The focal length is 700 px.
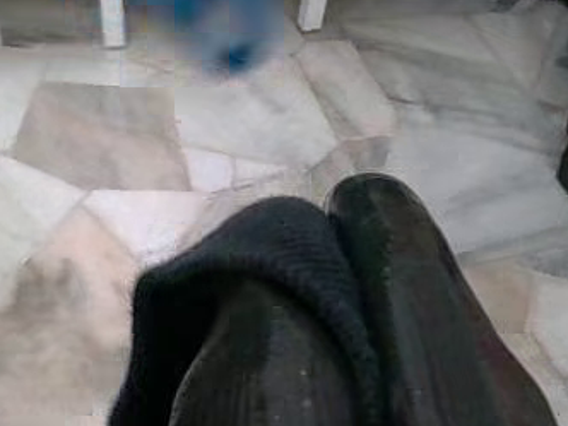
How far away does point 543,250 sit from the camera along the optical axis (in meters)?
1.070

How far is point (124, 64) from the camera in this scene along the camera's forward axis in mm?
1239

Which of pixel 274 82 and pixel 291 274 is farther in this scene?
pixel 274 82

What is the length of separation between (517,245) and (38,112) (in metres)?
0.783

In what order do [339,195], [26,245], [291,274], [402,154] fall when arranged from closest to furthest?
[291,274] → [339,195] → [26,245] → [402,154]

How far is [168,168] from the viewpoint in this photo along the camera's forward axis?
1079 mm

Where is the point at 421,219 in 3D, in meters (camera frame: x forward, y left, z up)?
(0.084, -0.016, -0.001)

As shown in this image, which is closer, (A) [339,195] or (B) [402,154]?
(A) [339,195]

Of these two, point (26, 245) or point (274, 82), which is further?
point (274, 82)

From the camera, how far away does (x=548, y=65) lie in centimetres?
143.2

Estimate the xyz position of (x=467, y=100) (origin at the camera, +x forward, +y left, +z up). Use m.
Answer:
(1.316, -0.333, 0.203)

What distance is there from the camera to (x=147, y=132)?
3.698 ft

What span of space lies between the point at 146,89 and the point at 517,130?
65.4cm

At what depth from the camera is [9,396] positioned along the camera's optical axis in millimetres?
782

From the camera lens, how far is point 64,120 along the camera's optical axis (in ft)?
3.666

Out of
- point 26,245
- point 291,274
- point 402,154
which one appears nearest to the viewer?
point 291,274

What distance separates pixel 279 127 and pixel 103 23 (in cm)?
36.1

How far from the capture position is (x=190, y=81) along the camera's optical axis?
1233 millimetres

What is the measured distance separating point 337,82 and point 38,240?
62.2cm

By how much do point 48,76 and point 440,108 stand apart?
69.2 centimetres

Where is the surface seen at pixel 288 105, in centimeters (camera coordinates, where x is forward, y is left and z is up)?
(122.8, -0.5, 18.4)

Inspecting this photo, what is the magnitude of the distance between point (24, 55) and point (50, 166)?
28.6 centimetres

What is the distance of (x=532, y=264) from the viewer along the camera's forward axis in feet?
3.454
